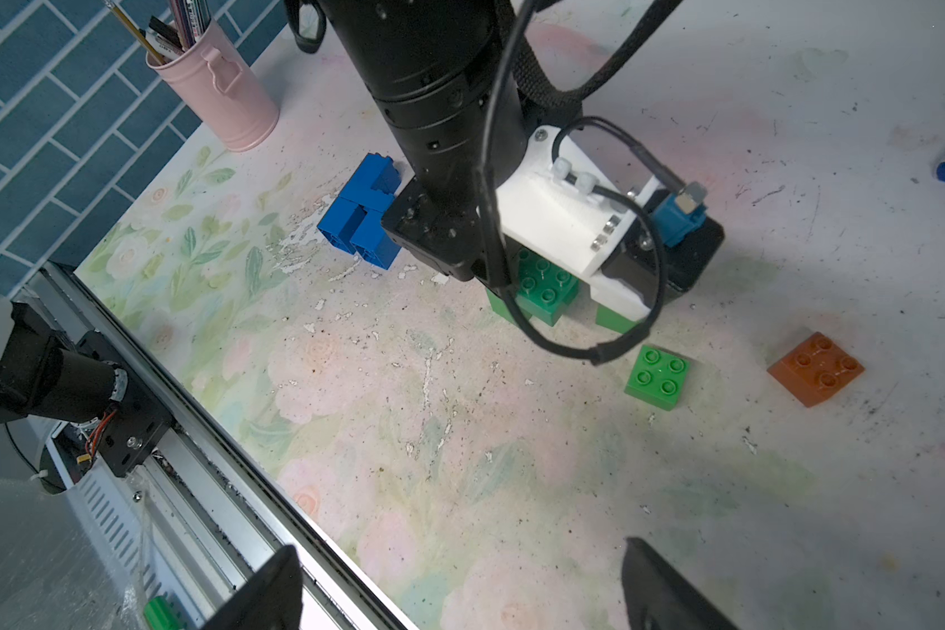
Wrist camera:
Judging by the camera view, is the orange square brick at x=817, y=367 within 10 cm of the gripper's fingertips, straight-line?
No.
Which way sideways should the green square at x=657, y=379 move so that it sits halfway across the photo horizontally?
Left.
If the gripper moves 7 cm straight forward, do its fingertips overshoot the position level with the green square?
No.
